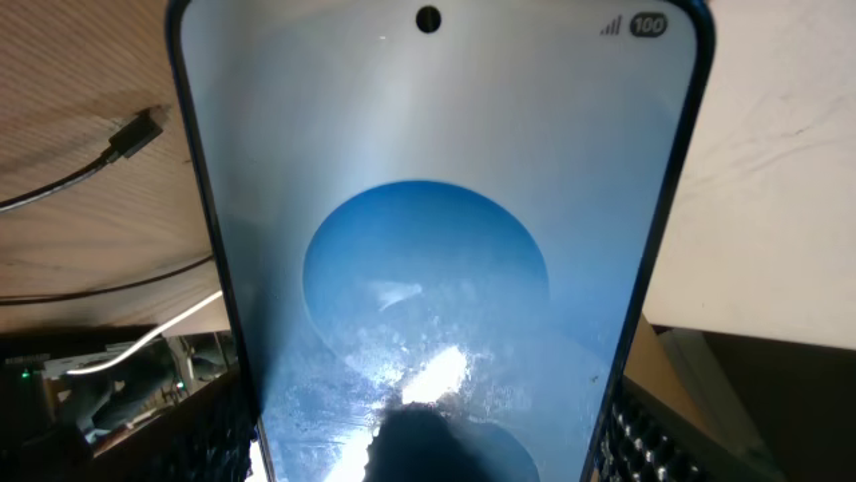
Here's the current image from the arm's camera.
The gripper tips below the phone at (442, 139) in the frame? yes
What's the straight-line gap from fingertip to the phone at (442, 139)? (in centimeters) 5.8
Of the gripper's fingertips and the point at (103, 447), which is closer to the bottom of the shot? the point at (103, 447)
